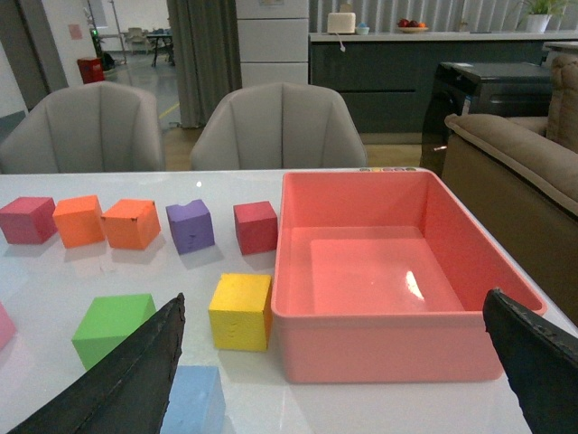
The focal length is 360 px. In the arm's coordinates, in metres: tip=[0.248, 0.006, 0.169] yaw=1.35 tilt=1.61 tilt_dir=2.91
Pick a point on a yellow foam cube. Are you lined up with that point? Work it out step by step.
Yellow foam cube: pixel (239, 309)
Going straight down, the gripper lands: below the picture
Offset right in the picture ≈ -0.066 m
Offset up in the picture ≈ 0.213 m
Picture right, in the arm's axes = (cos(yaw), sin(yaw)) = (cos(1.35), sin(1.35)) = (0.219, 0.976)
Picture up, in the arm's axes = (-sin(yaw), cos(yaw)) = (-0.976, 0.219)
Move = offset right × picture right + offset up × picture up = -0.066 × (0.219, 0.976) + 0.213 × (-0.976, 0.219) = (-0.222, -0.018) m
New position = tip + move = (0.248, 0.006) + (-0.222, -0.018) = (0.026, -0.012) m
Distance to move = √((-0.222)² + (-0.018)²) = 0.223 m
Lined up (within 0.02 m)? 0.223 ≥ 0.02, so no
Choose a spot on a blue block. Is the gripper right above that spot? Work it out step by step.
Blue block: pixel (195, 411)
Going straight down, the gripper lands: below the picture
Offset right in the picture ≈ -0.087 m
Offset up in the picture ≈ 0.099 m
Picture right, in the arm's axes = (cos(yaw), sin(yaw)) = (cos(1.35), sin(1.35)) = (0.219, 0.976)
Picture up, in the arm's axes = (-sin(yaw), cos(yaw)) = (-0.976, 0.219)
Move = offset right × picture right + offset up × picture up = -0.087 × (0.219, 0.976) + 0.099 × (-0.976, 0.219) = (-0.116, -0.063) m
New position = tip + move = (0.248, 0.006) + (-0.116, -0.063) = (0.132, -0.057) m
Distance to move = √((-0.116)² + (-0.063)²) = 0.132 m
Lined up (within 0.02 m)? 0.132 ≥ 0.02, so no
